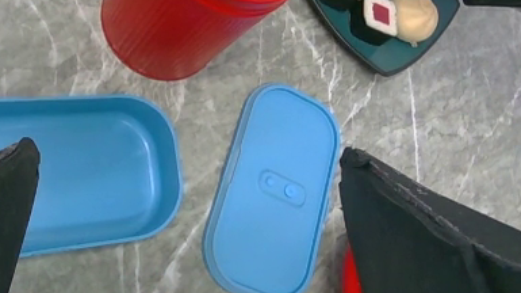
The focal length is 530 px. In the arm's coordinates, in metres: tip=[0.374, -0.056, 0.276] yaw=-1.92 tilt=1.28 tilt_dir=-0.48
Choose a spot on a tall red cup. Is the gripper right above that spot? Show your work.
Tall red cup: at (169, 19)
Spot straight below the gripper: (52, 239)
Error right in the picture ≈ 0.046 m
Error up in the picture ≈ 0.136 m
Picture right, in the arm's axes = (cos(yaw), sin(yaw)) = (cos(-1.92), sin(-1.92)) = (-0.342, -0.940)
Picture up, in the arm's axes = (-sin(yaw), cos(yaw)) = (0.940, -0.342)
Move = error right × picture right + error up × picture up = 0.046 × (-0.342, -0.940) + 0.136 × (0.940, -0.342) = (0.112, -0.090) m
New position = tip + move = (0.374, -0.056) + (0.112, -0.090) = (0.486, -0.146) m
Length of the move = √(0.112² + (-0.090)²) = 0.144 m
Lined up (within 0.02 m)? 0.144 ≥ 0.02, so no
